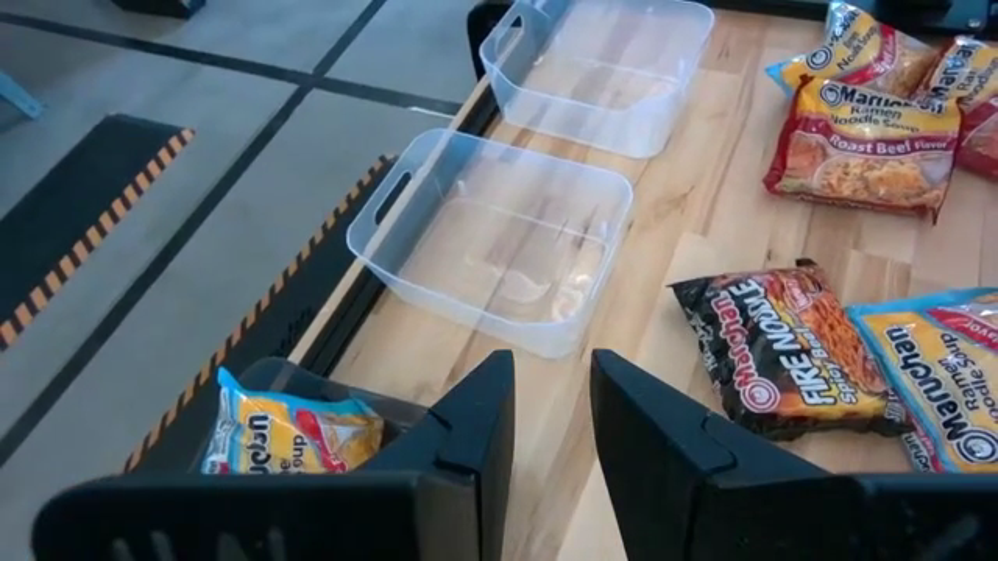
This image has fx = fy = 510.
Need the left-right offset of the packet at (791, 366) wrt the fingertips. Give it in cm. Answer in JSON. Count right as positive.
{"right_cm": 18}

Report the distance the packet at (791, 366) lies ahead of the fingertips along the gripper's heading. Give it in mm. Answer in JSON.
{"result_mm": 201}

